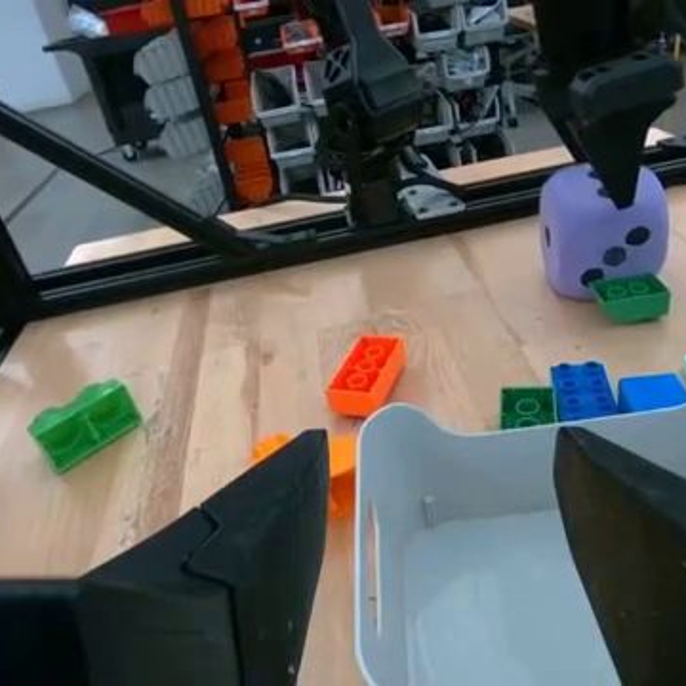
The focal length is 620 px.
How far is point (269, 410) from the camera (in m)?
0.42
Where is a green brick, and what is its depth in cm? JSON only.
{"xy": [75, 429], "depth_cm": 40.2}
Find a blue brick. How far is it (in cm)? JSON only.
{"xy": [578, 380], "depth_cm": 35.6}
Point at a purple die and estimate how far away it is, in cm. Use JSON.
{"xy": [603, 241], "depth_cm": 45.0}
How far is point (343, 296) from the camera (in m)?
0.54
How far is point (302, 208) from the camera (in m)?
0.70
